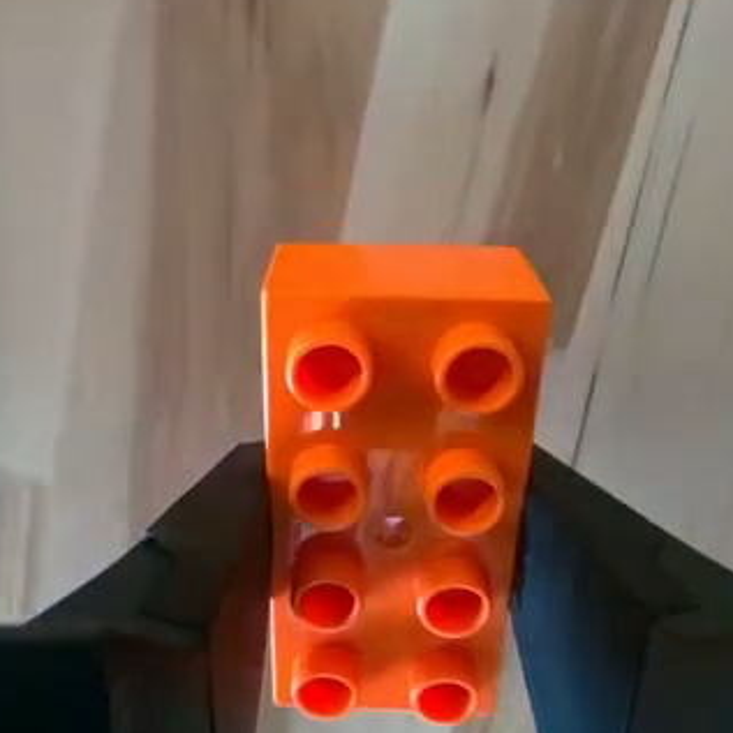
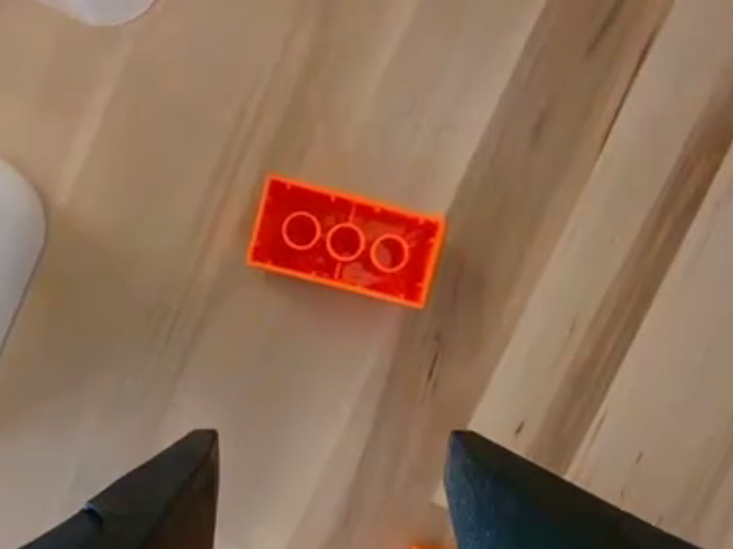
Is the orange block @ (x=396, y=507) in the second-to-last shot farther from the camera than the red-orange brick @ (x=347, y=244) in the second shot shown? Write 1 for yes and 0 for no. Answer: 0
